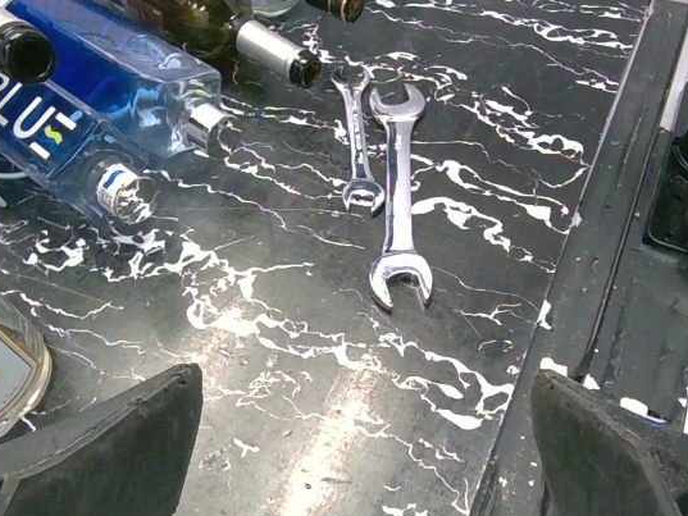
> Which sideways nudge to the blue bottle at (33, 122) is the risky one with the wine bottle at (212, 26) nearby, left or right from the camera's view?
(A) left
(B) right
(B) right
> Is the horizontal gap from the blue bottle at (33, 122) to the right edge bigger than half the image width?
(A) yes
(B) no
(A) yes
> If pixel rows were numbered from the bottom of the photo upward, which of the blue bottle at (33, 122) or the wine bottle at (212, 26) would sit on a higher-numbered row?
(A) the wine bottle
(B) the blue bottle
(A) the wine bottle
